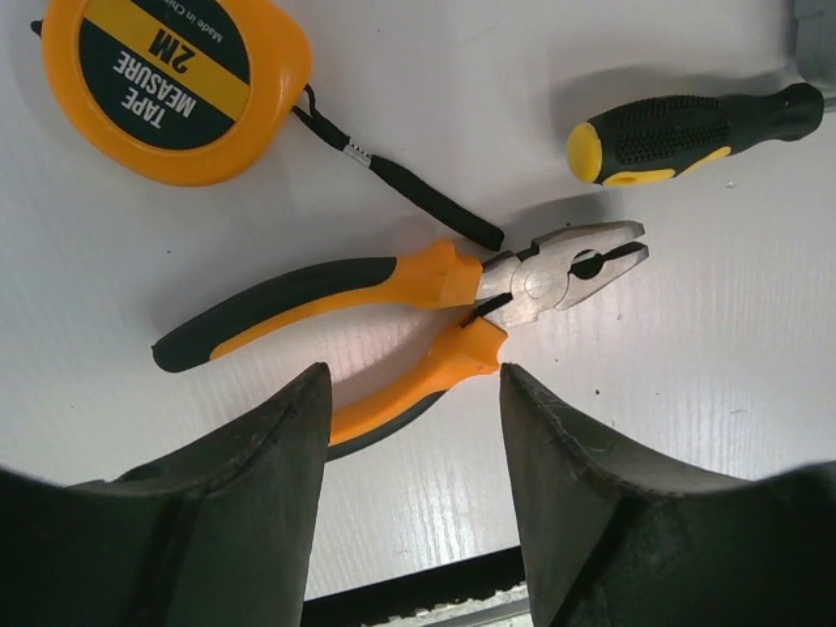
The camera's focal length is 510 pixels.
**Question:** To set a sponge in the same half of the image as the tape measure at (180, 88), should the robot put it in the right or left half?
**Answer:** left

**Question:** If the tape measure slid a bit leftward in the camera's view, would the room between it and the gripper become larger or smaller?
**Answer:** larger

